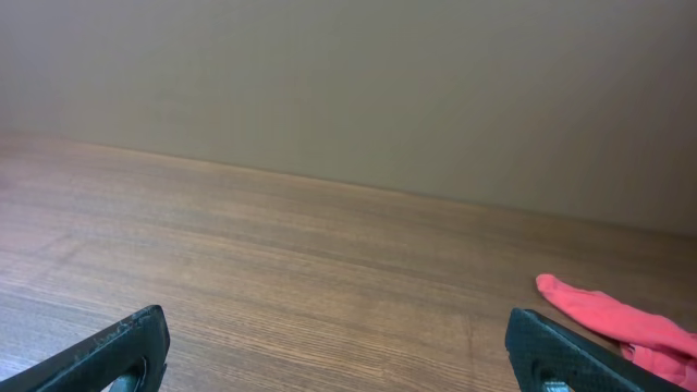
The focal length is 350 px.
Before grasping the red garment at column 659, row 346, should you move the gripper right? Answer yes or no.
yes

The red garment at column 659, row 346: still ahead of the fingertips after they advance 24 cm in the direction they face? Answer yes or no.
no

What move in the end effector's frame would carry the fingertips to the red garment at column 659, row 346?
28.8 cm to the right, 18.9 cm down, 16.5 cm forward

